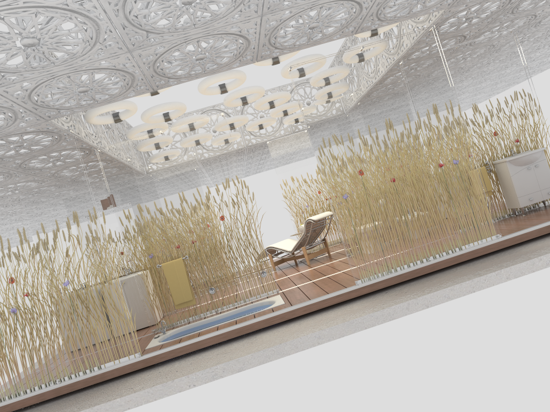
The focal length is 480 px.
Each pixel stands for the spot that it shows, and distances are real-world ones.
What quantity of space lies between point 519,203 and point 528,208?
0.44 metres

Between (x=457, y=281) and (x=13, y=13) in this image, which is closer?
(x=13, y=13)

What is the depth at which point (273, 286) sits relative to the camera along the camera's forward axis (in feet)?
21.5

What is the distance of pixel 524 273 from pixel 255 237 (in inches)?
130

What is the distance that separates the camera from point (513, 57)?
6.95 m

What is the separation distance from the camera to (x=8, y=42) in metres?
3.41

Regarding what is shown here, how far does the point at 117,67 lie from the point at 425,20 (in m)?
4.15

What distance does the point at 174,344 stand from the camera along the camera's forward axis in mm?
5295

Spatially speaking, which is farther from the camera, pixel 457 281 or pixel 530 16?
pixel 530 16

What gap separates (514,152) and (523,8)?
6.76ft

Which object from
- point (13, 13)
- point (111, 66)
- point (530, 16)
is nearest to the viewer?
point (13, 13)

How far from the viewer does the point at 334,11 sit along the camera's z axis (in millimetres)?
5592

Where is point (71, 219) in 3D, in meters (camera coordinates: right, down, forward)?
(-2.20, 0.15, 5.15)

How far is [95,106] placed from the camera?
5312 millimetres

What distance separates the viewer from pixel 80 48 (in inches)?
151

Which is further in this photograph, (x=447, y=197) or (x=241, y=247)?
(x=241, y=247)

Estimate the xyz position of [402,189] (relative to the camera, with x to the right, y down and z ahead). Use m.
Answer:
(1.45, -0.19, 5.45)

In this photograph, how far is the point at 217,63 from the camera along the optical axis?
5.15m

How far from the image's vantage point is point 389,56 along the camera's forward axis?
5.51m

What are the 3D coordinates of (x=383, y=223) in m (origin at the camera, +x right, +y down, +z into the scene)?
(1.23, 0.20, 5.42)

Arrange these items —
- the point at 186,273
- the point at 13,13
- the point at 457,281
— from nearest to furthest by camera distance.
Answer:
the point at 13,13
the point at 457,281
the point at 186,273

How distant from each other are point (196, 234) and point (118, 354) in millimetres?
1919

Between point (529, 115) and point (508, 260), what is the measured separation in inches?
116
